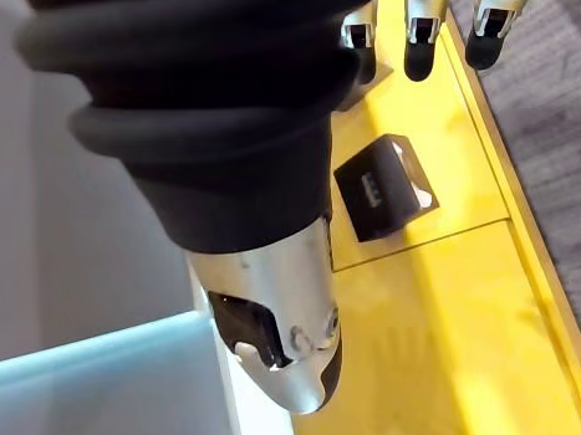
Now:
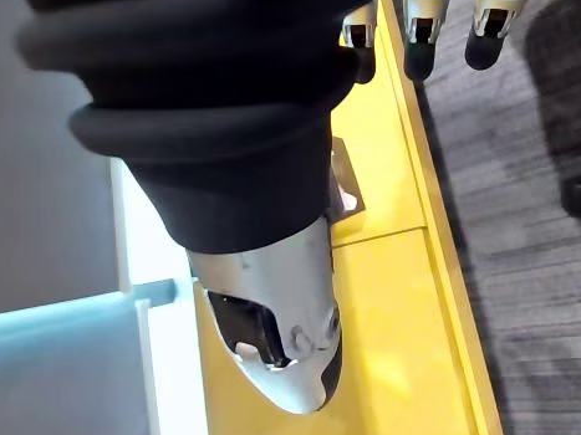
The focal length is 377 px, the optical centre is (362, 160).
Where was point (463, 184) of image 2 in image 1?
[534, 174]
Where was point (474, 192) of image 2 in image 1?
[548, 180]
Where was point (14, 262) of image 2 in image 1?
[98, 288]
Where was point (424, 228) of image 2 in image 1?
[508, 219]
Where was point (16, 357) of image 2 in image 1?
[107, 379]
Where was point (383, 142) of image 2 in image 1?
[453, 134]
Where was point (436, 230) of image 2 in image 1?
[521, 221]
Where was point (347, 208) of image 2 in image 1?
[423, 205]
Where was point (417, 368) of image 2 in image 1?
[517, 369]
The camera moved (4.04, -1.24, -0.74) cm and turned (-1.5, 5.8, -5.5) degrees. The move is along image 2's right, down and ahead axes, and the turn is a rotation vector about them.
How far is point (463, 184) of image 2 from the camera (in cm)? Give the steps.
Same point in image 1: (534, 174)
Lens distortion: small
Corrected for the turn = (534, 174) rotated by (1.5, -5.8, 5.5) degrees = (488, 178)
Disparity in x = 488 − 463 = 25 px
Pixels from centre = 488 − 362 = 126 px
Depth = (focal length × move right − pixels from centre × move ahead) ÷ disparity = (377 × 4.04 − 126 × (-0.74)) ÷ 25 = (1523.08 − (-93.24)) ÷ 25 = 1616.32 ÷ 25 = 64.7 cm
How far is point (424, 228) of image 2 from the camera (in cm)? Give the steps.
Same point in image 1: (508, 219)
Lens distortion: small
Corrected for the turn = (508, 219) rotated by (1.5, -5.8, 5.5) degrees = (460, 219)
Disparity in x = 460 − 424 = 36 px
Pixels from centre = 460 − 362 = 98 px
Depth = (focal length × move right − pixels from centre × move ahead) ÷ disparity = (377 × 4.04 − 98 × (-0.74)) ÷ 36 = (1523.08 − (-72.52)) ÷ 36 = 1595.6 ÷ 36 = 44.3 cm
